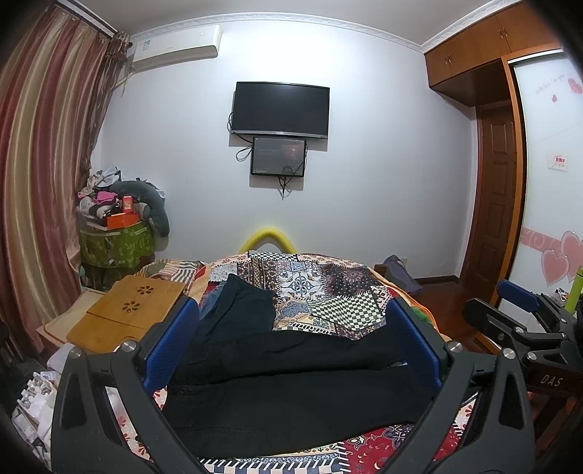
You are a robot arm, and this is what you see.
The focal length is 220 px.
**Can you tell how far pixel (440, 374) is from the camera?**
about 0.061 metres

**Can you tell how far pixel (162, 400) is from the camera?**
about 0.309 metres

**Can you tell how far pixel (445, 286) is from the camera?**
about 1.999 metres

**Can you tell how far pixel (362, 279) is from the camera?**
about 0.902 metres

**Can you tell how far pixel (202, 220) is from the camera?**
about 1.678 metres

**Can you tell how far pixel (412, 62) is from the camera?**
about 1.445 metres

